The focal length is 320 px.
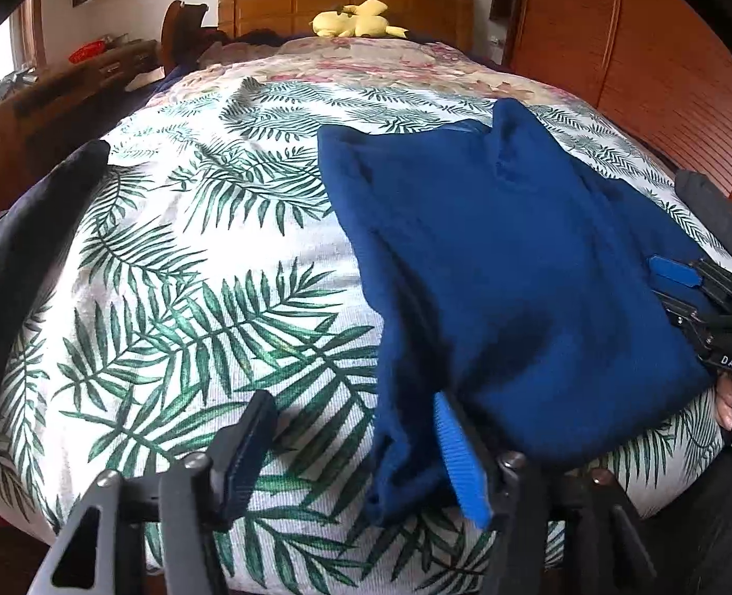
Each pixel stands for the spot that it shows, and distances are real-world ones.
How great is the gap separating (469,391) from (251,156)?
0.950ft

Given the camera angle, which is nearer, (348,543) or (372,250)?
(348,543)

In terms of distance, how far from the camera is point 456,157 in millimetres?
266

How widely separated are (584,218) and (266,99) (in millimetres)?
530

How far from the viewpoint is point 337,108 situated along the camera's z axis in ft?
1.450

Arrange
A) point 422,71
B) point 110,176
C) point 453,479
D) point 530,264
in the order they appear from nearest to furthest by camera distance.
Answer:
1. point 453,479
2. point 530,264
3. point 110,176
4. point 422,71

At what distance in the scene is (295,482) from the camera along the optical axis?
0.098 metres

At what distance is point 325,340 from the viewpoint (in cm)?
14.2

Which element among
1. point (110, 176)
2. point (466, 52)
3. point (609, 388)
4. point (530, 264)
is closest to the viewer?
point (609, 388)

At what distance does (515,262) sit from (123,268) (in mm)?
236

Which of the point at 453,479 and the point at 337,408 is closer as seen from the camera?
the point at 453,479

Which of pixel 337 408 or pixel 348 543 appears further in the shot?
pixel 337 408

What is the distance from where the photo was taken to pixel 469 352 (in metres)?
0.122

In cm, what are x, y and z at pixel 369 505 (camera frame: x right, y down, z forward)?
(0.2, 7.4, 9.7)

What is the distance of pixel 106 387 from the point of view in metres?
0.108

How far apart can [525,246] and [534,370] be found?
0.082 meters

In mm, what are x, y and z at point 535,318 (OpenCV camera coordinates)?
(78, 9, 133)

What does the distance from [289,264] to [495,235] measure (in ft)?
0.395

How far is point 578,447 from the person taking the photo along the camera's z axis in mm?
99

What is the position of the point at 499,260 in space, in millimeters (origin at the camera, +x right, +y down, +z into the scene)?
(71, -20, 159)

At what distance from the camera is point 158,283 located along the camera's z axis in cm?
16.1

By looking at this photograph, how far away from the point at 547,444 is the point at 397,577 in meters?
0.078

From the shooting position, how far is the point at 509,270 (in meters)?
0.154
